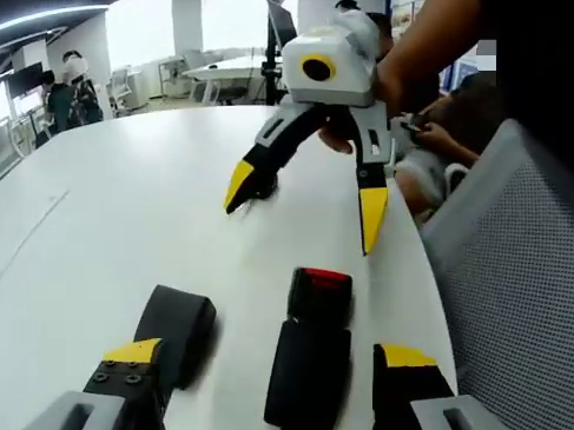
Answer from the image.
I'd like the distance from the camera to the spot at (261, 19). Give it in cm. 317 cm
what is distance of the spot at (297, 364) to the camera
Give it in cm. 14 cm
Find the distance between the spot at (454, 223) and the camera. Give it in cm. 25 cm
Which is nearer to the camera, would you say: the spot at (169, 139) or the spot at (376, 74)? The spot at (376, 74)
Tell me the distance from the viewpoint to the spot at (99, 250). Give it in cm. 23 cm
